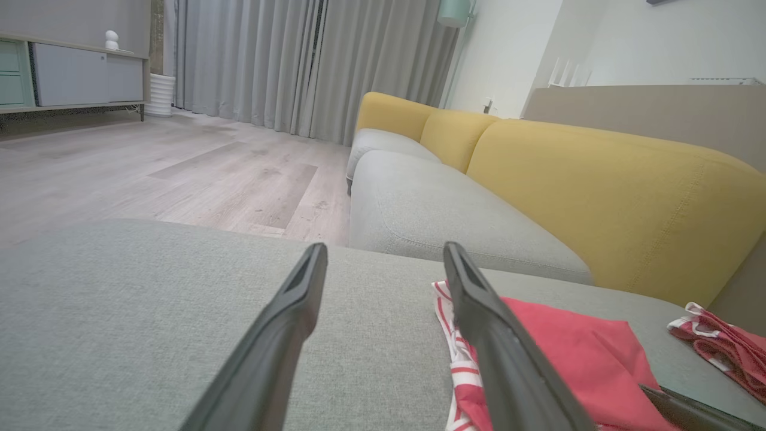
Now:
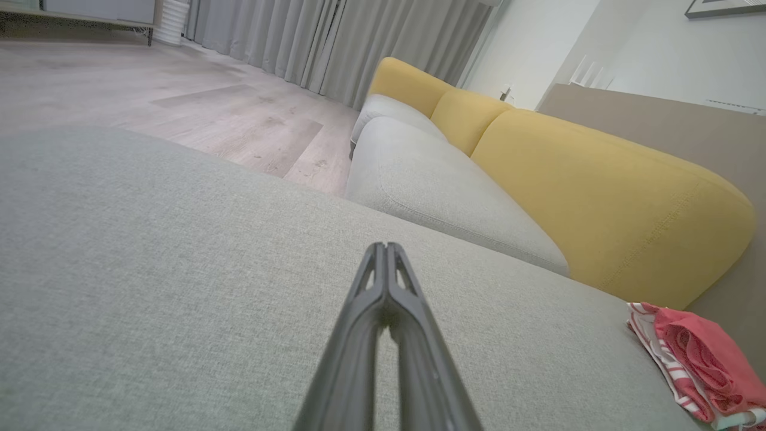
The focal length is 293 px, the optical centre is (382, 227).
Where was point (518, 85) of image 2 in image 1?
[499, 96]
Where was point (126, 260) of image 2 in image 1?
[136, 376]
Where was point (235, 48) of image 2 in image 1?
[224, 109]
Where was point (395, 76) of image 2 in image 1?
[378, 109]
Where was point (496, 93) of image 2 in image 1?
[479, 107]
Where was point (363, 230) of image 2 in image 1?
[375, 283]
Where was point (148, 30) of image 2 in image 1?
[139, 106]
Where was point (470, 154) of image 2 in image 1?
[466, 171]
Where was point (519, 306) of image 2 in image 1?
hidden
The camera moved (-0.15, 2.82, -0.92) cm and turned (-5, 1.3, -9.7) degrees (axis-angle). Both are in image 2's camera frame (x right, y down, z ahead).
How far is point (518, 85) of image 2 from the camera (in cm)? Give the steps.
Match in image 1: (499, 96)
Lens distortion: small
Corrected for the turn = (499, 96) rotated by (5, -1.3, 9.7) degrees = (519, 88)
Shift in y = 88 - 85 = 3 px, too small to triangulate
Depth ≈ 203.1 cm
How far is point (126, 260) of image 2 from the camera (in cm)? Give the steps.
Match in image 1: (136, 376)
Lens distortion: too large to triangulate
Depth ≈ 18.8 cm
